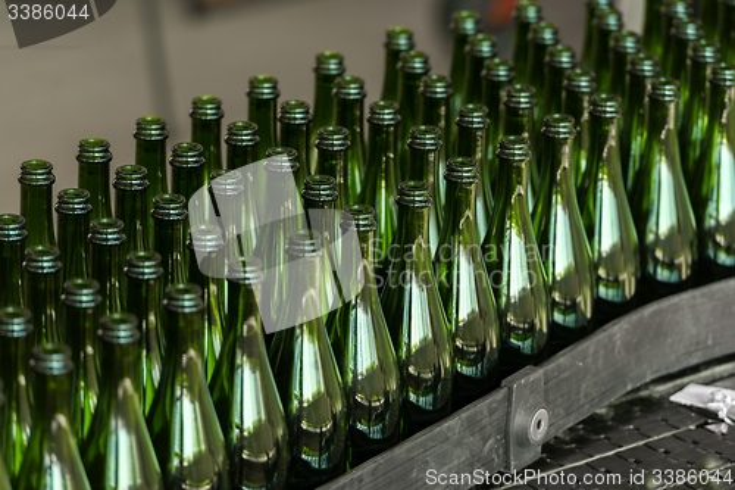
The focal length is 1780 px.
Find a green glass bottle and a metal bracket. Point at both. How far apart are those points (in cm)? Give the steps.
Green glass bottle: pixel (366, 349), depth ≈ 185.2 cm
Metal bracket: pixel (525, 417), depth ≈ 190.0 cm
Gap across the image ≈ 18.5 cm
Depth gap = 190.0 − 185.2 = 4.8 cm
Distance = √(gap across the image² + depth gap²) = √(18.5² + 4.8²) = 19.1 cm
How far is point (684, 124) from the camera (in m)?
2.357
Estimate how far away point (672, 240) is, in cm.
219.4
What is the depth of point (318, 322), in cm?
178.8
